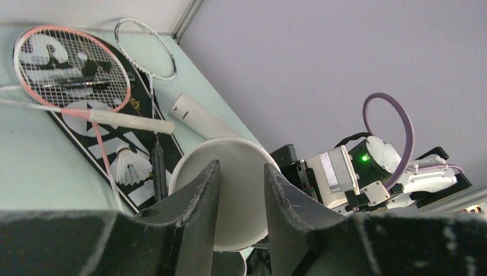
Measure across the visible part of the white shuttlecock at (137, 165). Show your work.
Physical size: about 6.6 cm
Edge pixels: (116, 164), (151, 166)
Size in pixels = sqrt((151 - 116)^2 + (166 - 164)^2) = 35 px
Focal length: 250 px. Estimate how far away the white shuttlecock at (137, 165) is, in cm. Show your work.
Distance from the camera = focal length * physical size / size in pixels = 250 * 6.6 / 35 = 47.1 cm
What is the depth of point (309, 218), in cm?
7.0
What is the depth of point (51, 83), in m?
0.482
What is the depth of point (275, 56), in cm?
82.9
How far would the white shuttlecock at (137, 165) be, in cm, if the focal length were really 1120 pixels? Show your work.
Distance from the camera = focal length * physical size / size in pixels = 1120 * 6.6 / 35 = 211.2 cm
